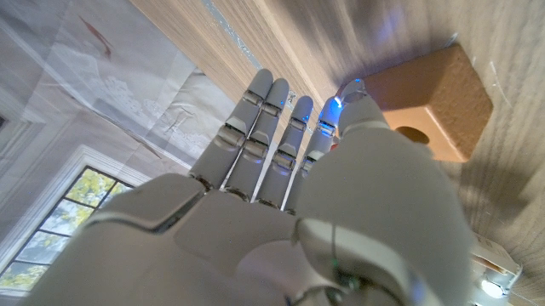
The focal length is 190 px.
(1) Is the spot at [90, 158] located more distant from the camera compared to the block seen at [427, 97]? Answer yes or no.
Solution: Yes
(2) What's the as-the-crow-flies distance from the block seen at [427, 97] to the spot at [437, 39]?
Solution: 3.3 centimetres
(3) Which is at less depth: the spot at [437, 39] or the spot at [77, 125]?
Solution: The spot at [437, 39]
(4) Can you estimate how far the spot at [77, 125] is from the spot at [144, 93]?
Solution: 12.4 centimetres
